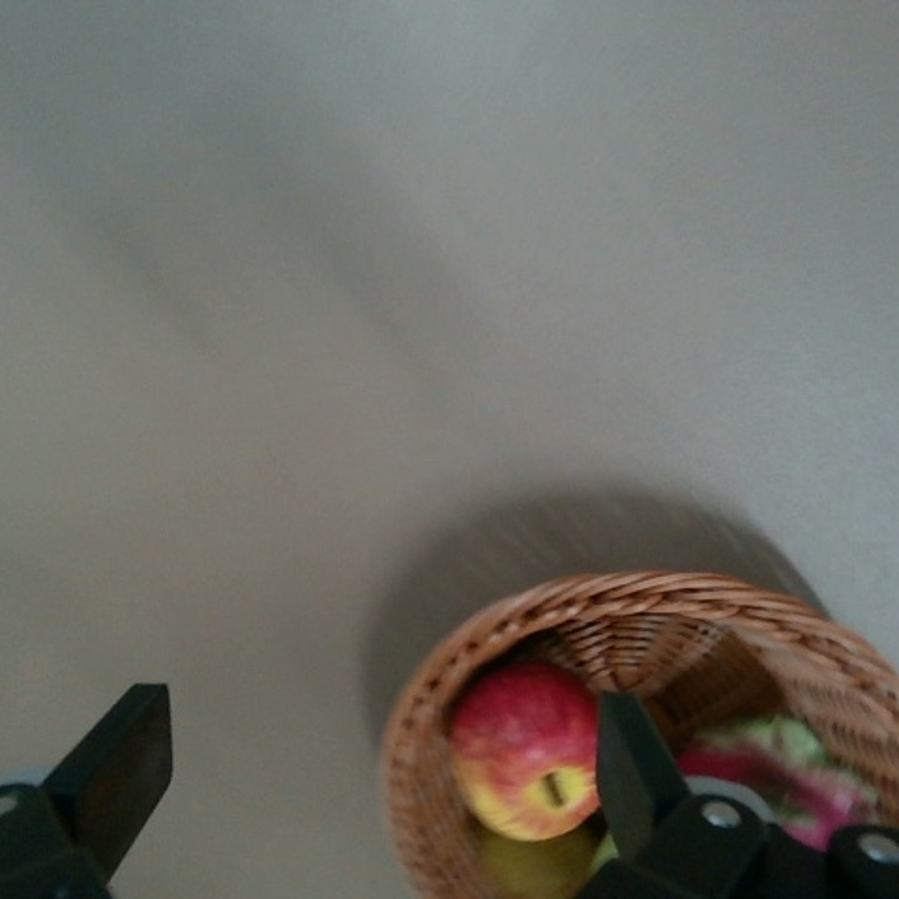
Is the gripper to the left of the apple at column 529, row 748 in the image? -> Yes.
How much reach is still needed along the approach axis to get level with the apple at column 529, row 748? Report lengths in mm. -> 124 millimetres or so.
